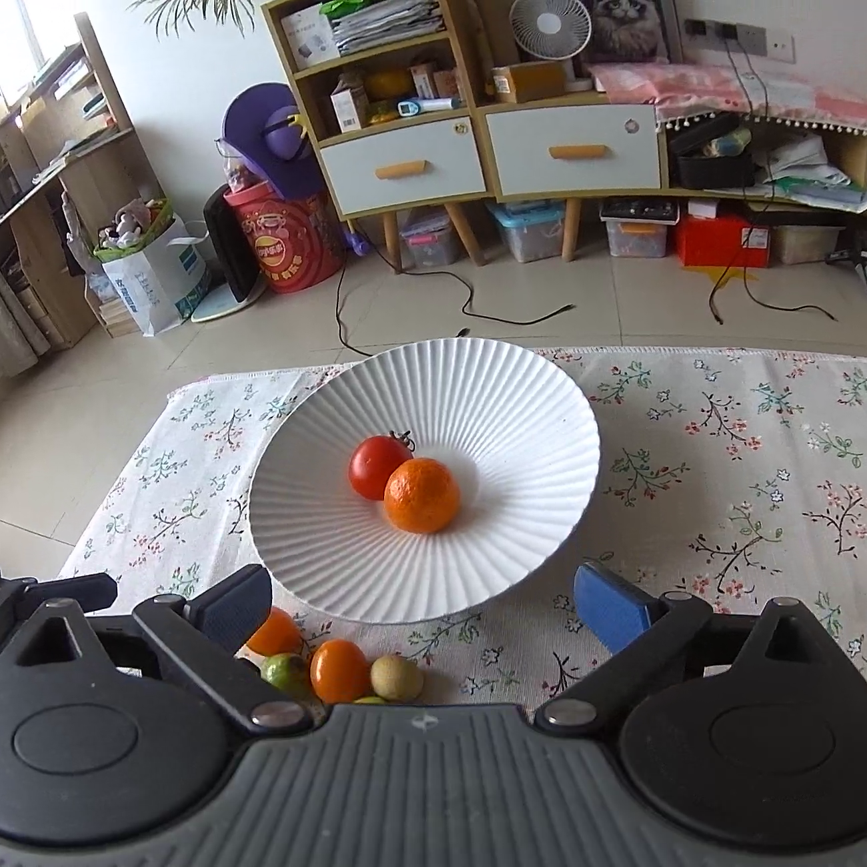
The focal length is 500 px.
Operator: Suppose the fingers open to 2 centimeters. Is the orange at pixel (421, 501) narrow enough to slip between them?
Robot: no
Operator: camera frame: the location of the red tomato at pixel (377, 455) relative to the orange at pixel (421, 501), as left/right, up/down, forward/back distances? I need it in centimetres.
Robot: left by 2.6 centimeters, up by 2.4 centimeters and forward by 3.2 centimeters
